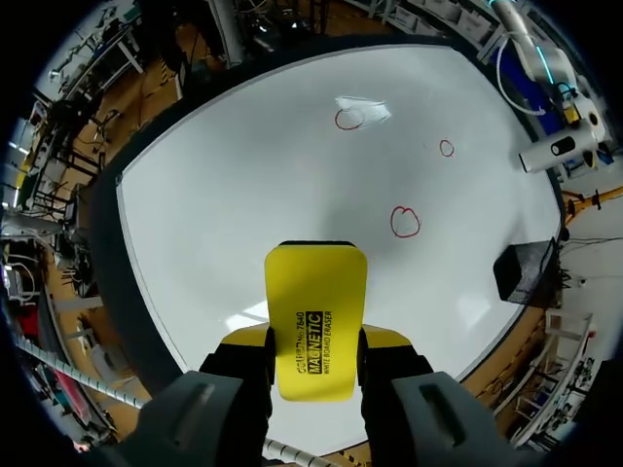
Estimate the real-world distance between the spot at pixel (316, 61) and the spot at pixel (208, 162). Roughly 248 mm.
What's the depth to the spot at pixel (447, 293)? I'd say 220 mm.
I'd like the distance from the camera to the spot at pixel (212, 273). The spot at pixel (212, 273) sits about 217 mm away.
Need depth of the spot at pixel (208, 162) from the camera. Roughly 231 mm.
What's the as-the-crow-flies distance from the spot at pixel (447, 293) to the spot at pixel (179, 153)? roughly 418 mm
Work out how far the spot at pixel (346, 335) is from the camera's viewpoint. 92 mm, roughly.
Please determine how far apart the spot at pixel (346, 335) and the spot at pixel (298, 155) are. approx 208 mm
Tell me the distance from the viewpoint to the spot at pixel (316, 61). 253 mm.
